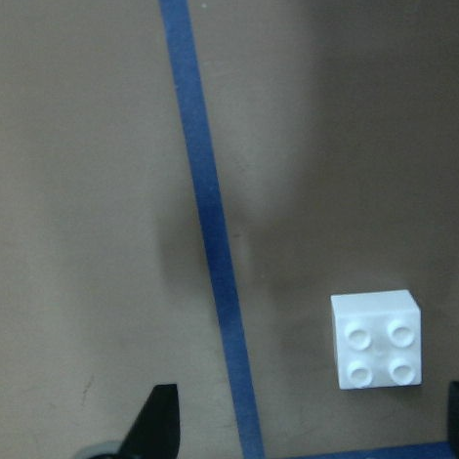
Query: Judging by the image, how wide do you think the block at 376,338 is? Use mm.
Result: 32 mm
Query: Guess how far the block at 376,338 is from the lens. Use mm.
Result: 167 mm
